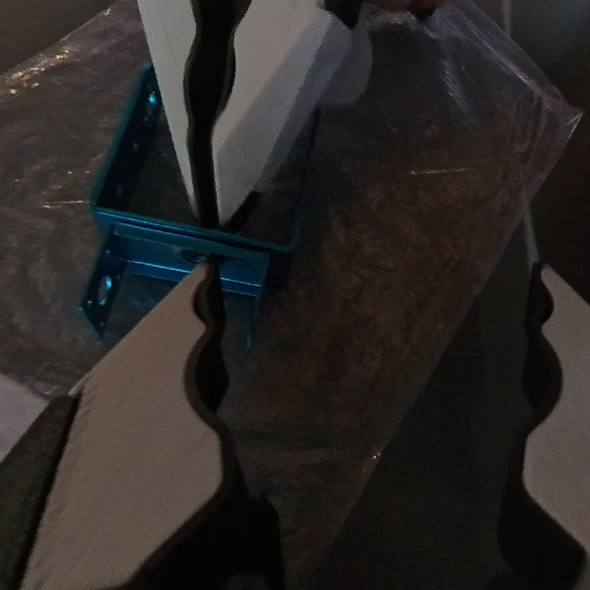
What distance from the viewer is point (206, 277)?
125 mm

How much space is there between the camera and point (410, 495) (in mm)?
146

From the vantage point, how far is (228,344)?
16.1 centimetres

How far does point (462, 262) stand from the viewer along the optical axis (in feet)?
0.61

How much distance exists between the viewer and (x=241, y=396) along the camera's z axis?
154mm

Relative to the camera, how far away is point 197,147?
14.8cm

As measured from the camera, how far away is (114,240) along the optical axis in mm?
153
